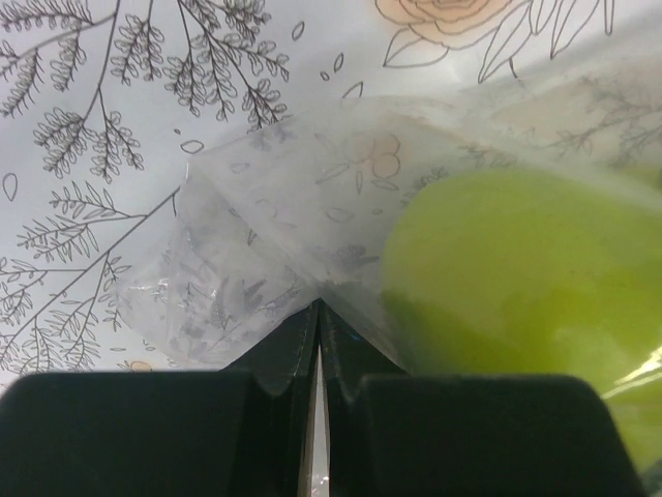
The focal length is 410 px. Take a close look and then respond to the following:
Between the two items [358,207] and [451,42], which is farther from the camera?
[358,207]

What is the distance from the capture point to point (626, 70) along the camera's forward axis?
0.100 metres

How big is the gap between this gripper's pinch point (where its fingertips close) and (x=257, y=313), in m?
0.026

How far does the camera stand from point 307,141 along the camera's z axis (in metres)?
0.118

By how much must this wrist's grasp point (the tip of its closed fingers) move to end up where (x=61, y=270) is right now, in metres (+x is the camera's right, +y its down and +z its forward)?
(-0.100, -0.011, 0.007)

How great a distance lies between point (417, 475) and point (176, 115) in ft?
0.381

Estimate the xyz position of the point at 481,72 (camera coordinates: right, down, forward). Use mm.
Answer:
(41, -46, 103)

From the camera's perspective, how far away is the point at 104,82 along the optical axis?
114 millimetres

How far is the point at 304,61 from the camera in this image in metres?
0.106

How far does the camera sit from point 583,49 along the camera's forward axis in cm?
9.8

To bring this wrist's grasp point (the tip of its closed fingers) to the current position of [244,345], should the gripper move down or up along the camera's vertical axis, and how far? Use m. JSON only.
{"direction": "down", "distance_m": 0.021}

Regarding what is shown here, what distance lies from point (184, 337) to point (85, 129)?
0.088 m

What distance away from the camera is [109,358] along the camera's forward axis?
0.601 ft

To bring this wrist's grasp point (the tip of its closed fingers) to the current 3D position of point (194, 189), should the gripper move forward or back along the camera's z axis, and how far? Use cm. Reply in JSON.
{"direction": "back", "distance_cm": 1.9}

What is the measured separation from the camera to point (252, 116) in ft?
0.379

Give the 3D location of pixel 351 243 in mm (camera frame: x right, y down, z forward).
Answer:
(9, -3, 136)

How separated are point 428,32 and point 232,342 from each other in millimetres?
131

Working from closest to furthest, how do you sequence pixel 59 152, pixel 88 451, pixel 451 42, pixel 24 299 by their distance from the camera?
pixel 88 451
pixel 451 42
pixel 59 152
pixel 24 299

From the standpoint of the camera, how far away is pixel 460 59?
102mm

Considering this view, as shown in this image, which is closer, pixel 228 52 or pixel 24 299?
pixel 228 52

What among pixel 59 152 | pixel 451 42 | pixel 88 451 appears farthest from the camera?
pixel 59 152

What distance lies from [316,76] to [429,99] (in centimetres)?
3.1

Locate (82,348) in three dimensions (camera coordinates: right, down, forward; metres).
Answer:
(-0.109, 0.043, 0.181)

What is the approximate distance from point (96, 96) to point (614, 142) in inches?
5.77

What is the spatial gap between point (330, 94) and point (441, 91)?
1.16 inches

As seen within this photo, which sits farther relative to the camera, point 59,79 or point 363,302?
point 363,302

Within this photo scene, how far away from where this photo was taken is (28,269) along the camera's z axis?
6.21 inches
